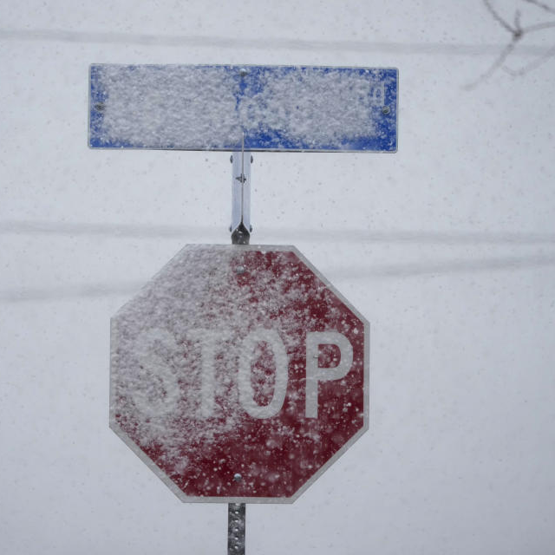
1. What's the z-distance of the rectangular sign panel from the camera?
Roughly 2.40 metres.
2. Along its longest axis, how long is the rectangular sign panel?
Roughly 0.91 metres.
